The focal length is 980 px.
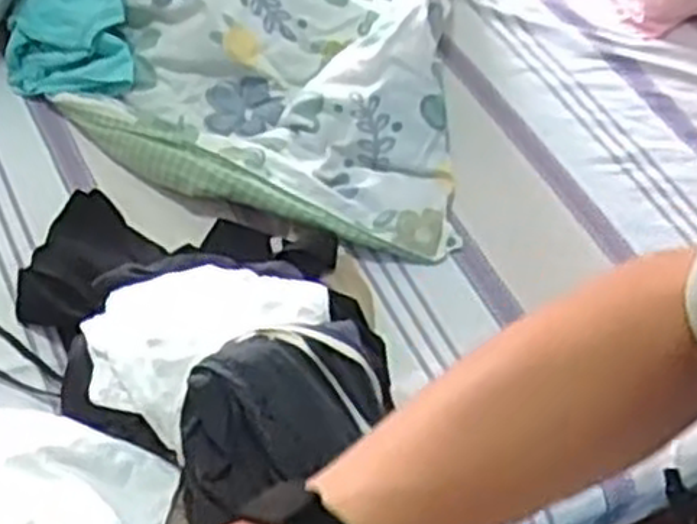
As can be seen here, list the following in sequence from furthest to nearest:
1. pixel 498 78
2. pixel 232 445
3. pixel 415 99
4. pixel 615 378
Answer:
pixel 498 78, pixel 415 99, pixel 232 445, pixel 615 378

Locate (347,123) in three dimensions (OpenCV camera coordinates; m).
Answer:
(-0.003, -0.193, 1.364)

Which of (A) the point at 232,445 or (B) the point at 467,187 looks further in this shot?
(B) the point at 467,187

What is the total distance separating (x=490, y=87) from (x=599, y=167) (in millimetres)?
196

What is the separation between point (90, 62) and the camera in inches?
55.15

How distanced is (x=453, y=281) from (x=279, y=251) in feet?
0.802

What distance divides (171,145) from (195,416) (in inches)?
18.29

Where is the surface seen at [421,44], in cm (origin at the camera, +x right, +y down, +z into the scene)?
(10.0, -30.9, 140.2)

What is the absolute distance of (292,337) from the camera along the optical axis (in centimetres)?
108.9

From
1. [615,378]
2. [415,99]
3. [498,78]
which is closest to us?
[615,378]

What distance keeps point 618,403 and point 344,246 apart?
36.16 inches

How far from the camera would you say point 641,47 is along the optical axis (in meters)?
1.691

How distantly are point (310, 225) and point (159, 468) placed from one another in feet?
1.349

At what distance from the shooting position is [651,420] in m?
0.414

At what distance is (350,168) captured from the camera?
137.2 cm

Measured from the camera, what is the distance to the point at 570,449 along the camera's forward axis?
0.408 m

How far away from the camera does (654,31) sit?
1703mm

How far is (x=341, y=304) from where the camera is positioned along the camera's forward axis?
123.3 centimetres

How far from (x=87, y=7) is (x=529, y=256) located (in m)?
0.732

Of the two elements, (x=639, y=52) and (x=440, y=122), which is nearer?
(x=440, y=122)

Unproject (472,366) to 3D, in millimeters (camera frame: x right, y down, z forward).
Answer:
(47, 41, 406)

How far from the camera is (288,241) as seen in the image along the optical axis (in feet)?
4.308

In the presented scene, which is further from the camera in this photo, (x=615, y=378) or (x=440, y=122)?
(x=440, y=122)
